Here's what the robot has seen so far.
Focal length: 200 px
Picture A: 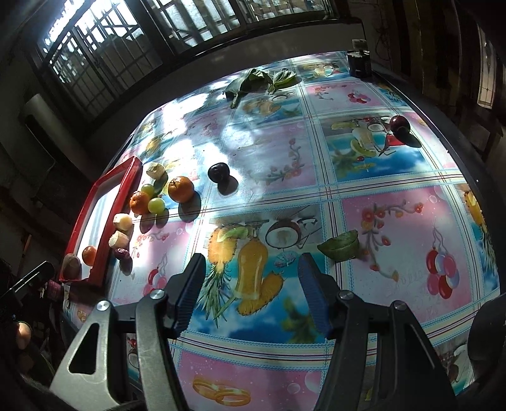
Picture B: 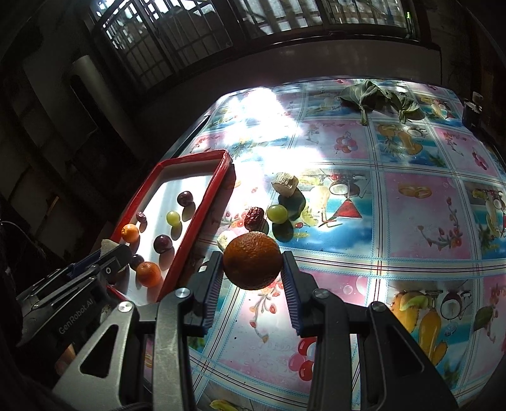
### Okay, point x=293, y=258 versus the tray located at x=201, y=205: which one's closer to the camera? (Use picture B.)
point x=293, y=258

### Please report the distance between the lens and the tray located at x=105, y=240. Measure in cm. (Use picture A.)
about 24.8cm

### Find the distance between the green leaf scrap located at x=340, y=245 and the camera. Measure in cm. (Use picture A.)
about 14.7cm

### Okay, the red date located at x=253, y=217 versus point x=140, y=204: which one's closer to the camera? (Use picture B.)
the red date located at x=253, y=217

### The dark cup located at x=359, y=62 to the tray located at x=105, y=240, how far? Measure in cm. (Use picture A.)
about 59.3cm

